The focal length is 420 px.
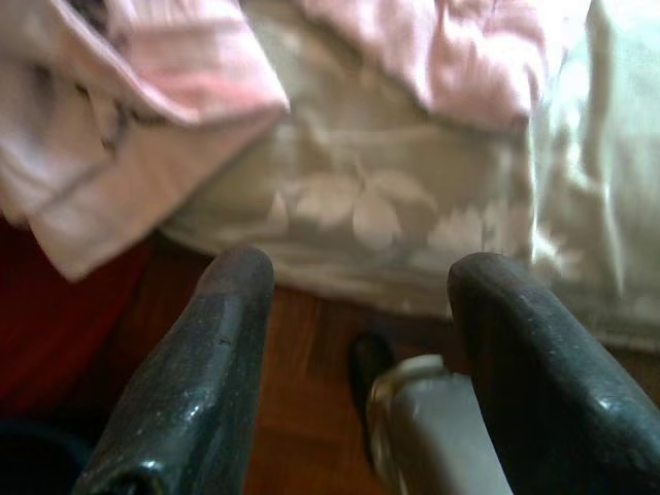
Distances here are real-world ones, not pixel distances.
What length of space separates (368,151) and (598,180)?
0.139 metres

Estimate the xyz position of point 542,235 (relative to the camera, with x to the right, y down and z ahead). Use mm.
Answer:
(133, -7, 259)

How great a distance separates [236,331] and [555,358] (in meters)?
0.049

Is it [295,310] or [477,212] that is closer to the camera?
[477,212]

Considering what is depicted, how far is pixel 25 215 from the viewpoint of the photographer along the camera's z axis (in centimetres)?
23.9

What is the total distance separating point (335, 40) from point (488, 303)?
197 mm

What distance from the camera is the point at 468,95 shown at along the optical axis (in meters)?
0.216

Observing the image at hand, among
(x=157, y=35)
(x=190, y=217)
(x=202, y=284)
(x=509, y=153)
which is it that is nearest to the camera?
(x=202, y=284)

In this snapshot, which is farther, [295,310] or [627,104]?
[295,310]

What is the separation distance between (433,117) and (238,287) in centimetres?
19.2

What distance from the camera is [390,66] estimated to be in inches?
8.82

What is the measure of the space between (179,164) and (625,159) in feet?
0.857

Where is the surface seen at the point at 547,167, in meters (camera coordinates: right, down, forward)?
(0.130, -0.047, 0.246)

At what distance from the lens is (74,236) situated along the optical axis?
24.4cm

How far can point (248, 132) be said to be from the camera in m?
0.231

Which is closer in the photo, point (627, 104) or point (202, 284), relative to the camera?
point (202, 284)

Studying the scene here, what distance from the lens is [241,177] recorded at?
25.6cm

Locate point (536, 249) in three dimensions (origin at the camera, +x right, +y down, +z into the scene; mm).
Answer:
(131, 1, 262)

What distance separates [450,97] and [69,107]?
0.661 ft

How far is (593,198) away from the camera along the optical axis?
0.816ft

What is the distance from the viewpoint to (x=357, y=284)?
0.365 meters

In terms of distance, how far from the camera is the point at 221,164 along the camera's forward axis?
0.241m

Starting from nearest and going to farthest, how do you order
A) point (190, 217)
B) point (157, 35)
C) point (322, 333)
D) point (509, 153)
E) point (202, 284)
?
point (202, 284), point (157, 35), point (509, 153), point (190, 217), point (322, 333)
